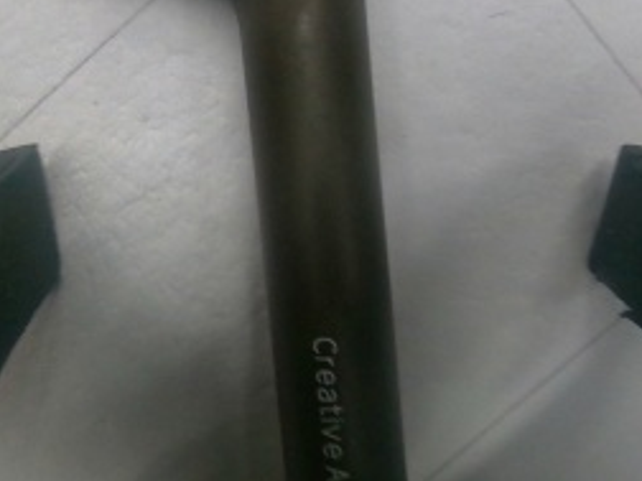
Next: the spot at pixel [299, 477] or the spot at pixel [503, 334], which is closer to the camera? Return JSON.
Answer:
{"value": "spot at pixel [299, 477]"}
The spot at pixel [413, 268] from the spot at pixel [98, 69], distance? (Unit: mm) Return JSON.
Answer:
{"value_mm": 63}
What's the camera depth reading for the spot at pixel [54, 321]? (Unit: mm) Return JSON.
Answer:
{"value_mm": 94}
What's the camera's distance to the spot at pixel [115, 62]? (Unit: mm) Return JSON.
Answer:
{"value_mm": 88}
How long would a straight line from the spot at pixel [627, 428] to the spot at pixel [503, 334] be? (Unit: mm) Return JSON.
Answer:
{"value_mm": 29}
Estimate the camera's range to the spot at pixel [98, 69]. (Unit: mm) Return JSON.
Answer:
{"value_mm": 88}
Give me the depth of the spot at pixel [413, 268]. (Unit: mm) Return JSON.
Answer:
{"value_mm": 96}
